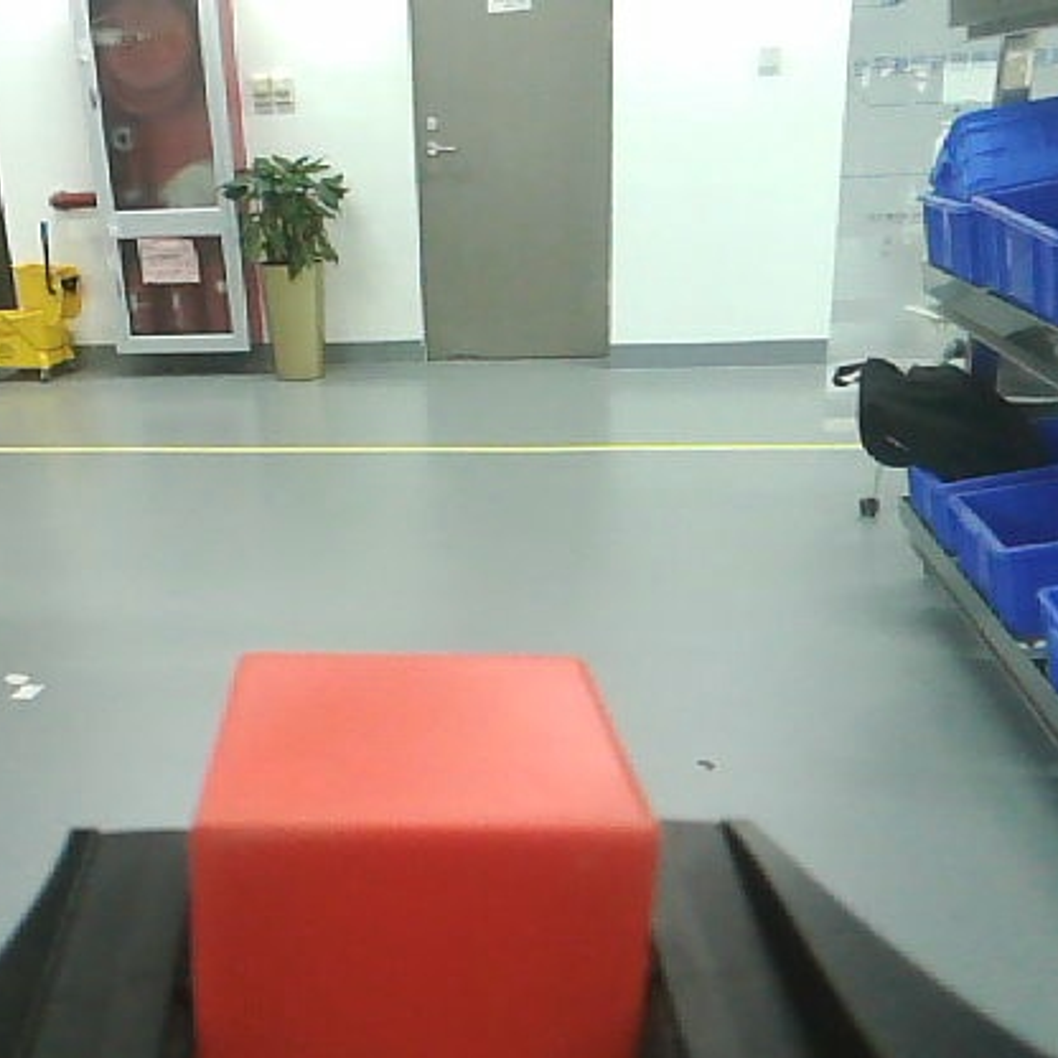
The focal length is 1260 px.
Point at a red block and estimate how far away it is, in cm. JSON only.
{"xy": [425, 832], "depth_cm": 8.5}
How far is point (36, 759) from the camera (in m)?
2.298
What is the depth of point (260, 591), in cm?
301.6
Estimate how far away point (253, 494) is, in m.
3.758
